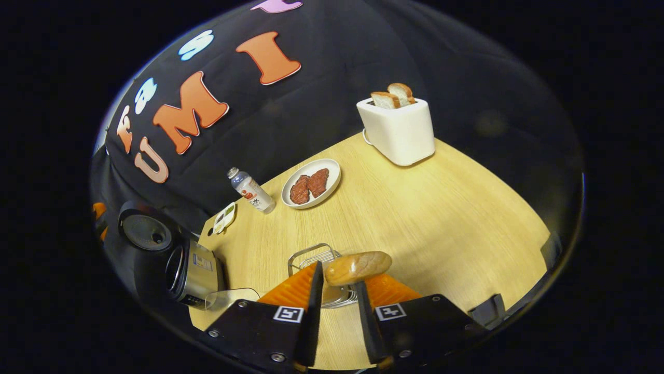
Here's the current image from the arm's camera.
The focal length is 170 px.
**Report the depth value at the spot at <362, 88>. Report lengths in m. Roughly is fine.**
approximately 0.52 meters

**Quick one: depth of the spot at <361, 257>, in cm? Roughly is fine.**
approximately 11 centimeters

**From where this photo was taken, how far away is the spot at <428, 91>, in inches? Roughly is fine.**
approximately 20 inches

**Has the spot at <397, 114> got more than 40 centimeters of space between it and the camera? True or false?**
false

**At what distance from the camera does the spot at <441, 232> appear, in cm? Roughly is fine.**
approximately 22 centimeters

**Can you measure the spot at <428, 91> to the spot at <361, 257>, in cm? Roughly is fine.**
approximately 79 centimeters

